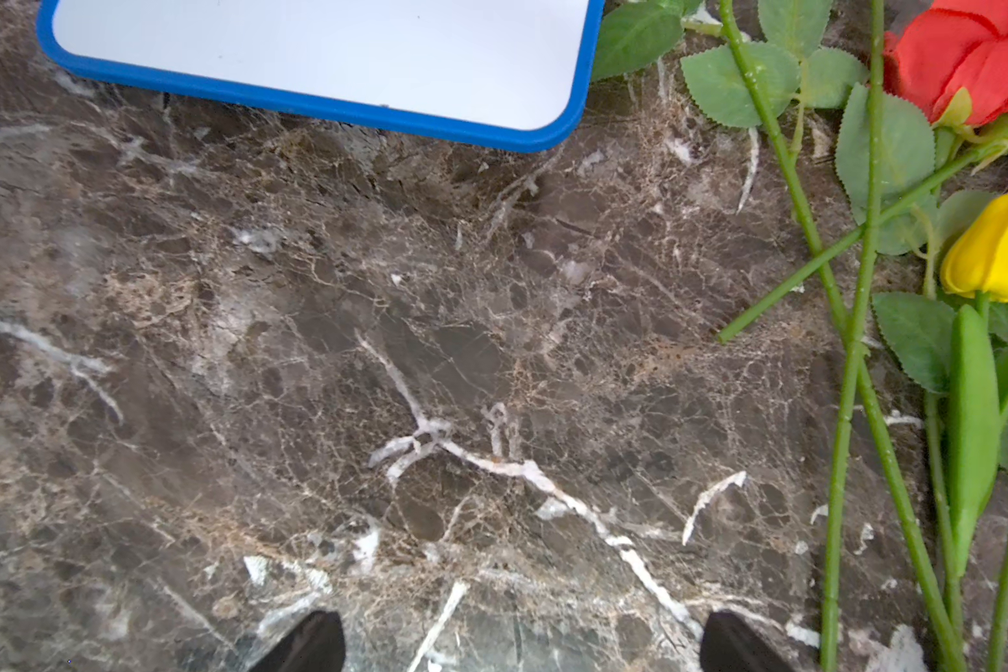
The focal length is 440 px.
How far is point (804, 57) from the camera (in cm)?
21.0
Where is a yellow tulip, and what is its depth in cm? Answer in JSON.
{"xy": [999, 248], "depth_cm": 19.6}
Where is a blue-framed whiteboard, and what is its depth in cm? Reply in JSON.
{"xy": [328, 53], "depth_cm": 16.3}
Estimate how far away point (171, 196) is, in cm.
17.2
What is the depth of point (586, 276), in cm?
19.5
